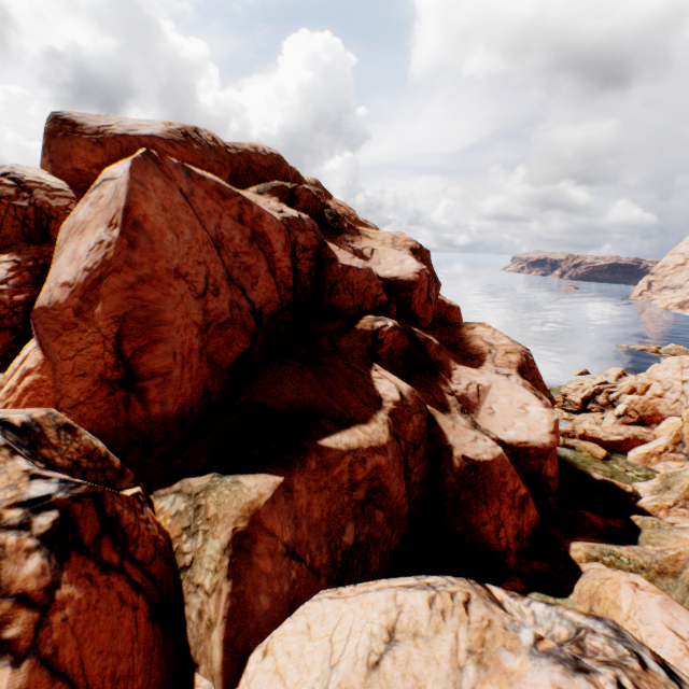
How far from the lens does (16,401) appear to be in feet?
45.1

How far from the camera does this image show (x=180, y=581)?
8.69 metres

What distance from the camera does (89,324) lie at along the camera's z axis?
40.4 ft

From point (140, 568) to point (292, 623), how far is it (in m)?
3.48

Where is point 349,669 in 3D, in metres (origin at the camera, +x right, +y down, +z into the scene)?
(0.08, 5.57, 5.91)

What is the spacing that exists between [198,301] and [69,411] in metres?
6.60

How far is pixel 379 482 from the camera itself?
14.2 m

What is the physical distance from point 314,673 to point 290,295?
2083cm

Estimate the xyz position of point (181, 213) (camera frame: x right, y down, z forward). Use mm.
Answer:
(-7434, -5962, 15703)

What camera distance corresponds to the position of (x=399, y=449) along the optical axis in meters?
16.9

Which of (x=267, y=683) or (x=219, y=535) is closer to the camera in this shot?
(x=267, y=683)

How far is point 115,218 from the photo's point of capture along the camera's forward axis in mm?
13133

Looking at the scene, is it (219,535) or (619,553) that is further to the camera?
(619,553)

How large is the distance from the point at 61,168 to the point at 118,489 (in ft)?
84.5

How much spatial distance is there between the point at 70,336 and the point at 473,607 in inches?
589

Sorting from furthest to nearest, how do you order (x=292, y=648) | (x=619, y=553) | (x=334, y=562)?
(x=619, y=553) → (x=334, y=562) → (x=292, y=648)

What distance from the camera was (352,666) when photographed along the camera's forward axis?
5.92 meters

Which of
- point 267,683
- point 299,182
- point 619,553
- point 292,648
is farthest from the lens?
point 299,182

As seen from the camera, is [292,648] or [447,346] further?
[447,346]

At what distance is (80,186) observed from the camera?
79.3 feet

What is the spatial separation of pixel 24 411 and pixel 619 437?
168ft

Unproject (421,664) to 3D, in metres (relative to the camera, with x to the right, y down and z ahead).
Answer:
(1.29, 5.36, 5.77)

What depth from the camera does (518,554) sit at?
65.7ft
